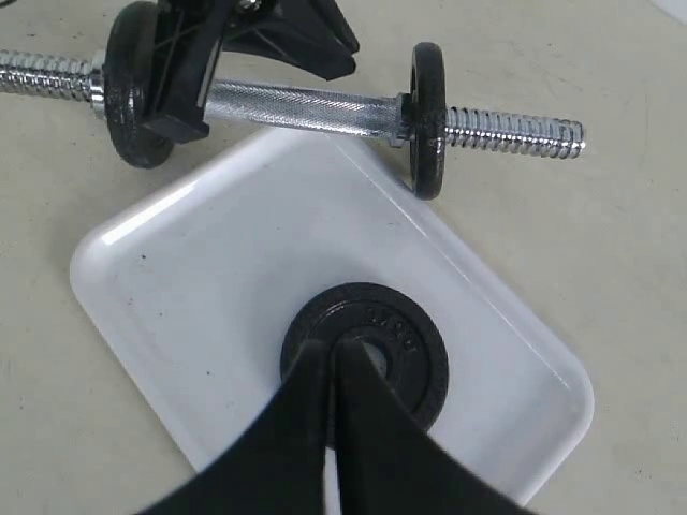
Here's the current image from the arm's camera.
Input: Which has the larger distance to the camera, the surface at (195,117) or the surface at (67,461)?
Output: the surface at (67,461)
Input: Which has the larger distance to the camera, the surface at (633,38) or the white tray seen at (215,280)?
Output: the surface at (633,38)
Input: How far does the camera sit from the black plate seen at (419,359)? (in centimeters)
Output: ~29.1 cm
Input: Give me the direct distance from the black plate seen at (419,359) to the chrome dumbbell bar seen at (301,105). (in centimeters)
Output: ~15.6 cm
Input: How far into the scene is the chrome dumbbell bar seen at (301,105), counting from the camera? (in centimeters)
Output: ~29.7 cm
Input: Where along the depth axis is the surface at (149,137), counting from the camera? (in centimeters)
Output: ~29.3 cm
